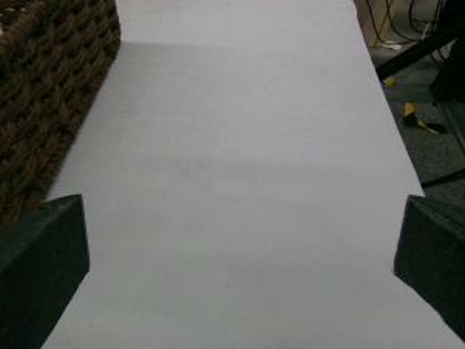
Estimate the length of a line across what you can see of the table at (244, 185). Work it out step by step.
Actual size ~ 20.4 cm
Endpoints: (53, 185), (419, 185)
Size in the image = 419 - 53 = 366 px
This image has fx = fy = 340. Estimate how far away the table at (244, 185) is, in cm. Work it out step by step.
Depth = focal length * actual size / size in the image = 340 * 20.4 / 366 = 19.0 cm
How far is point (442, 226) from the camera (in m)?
0.073
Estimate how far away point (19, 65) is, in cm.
15.7
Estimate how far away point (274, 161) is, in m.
0.198
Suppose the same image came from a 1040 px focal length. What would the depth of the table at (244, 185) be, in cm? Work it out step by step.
Depth = focal length * actual size / size in the image = 1040 * 20.4 / 366 = 58.0 cm
